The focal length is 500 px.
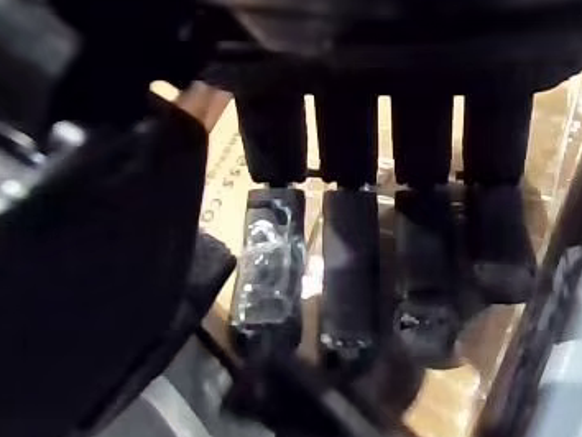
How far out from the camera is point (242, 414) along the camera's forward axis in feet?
0.436

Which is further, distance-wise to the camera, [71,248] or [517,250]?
[517,250]

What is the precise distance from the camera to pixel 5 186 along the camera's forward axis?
5.0 cm

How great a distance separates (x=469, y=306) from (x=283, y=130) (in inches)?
2.38

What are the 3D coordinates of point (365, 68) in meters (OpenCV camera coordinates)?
(0.011, -0.022, 0.072)

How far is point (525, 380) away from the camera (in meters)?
0.118

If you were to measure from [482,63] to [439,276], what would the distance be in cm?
5.7

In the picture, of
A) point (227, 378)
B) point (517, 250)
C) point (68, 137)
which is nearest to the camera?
point (68, 137)

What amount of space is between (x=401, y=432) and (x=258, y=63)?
0.301 feet

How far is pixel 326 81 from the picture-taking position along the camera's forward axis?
9.6 centimetres

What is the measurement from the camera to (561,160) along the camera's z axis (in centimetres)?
12.7

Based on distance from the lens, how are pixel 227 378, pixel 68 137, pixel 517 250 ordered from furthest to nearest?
pixel 227 378, pixel 517 250, pixel 68 137

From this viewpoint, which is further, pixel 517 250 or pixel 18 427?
pixel 517 250

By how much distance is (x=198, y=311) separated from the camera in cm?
9.5

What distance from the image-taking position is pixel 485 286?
0.106 metres

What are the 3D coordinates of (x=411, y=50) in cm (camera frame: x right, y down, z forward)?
(1.5, -2.1, 6.0)

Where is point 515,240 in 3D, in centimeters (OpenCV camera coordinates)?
(5.1, 0.5, 10.7)

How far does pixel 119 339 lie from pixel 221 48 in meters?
0.039

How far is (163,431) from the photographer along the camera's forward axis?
14.0 centimetres

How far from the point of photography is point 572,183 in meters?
0.126

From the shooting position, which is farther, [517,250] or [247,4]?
[517,250]

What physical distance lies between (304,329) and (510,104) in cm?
7.5
